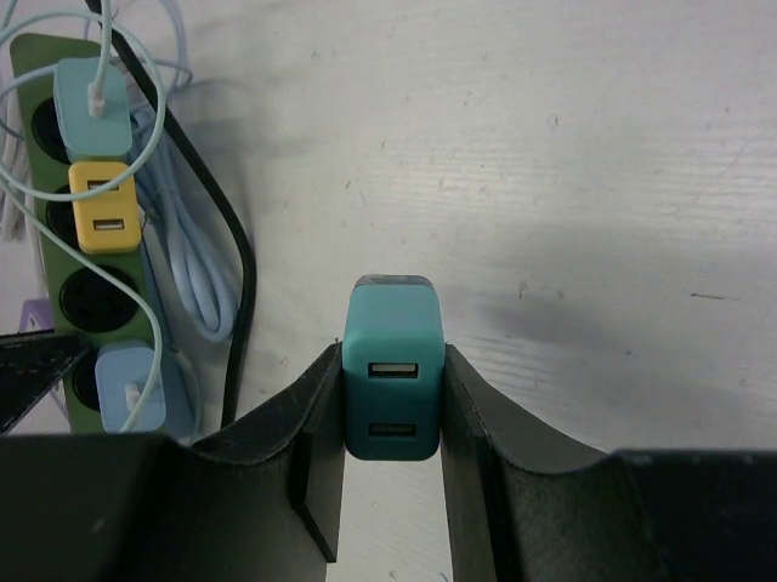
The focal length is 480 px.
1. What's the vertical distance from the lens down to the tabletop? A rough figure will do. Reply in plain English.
The camera is at 186 millimeters.
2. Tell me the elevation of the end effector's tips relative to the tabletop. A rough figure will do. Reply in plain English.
The tips are 64 millimeters up.
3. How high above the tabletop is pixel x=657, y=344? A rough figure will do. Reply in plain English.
It's 0 millimeters up.
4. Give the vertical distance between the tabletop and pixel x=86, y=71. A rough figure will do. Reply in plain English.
Its height is 76 millimeters.
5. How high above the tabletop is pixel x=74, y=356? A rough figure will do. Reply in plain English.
Its height is 77 millimeters.
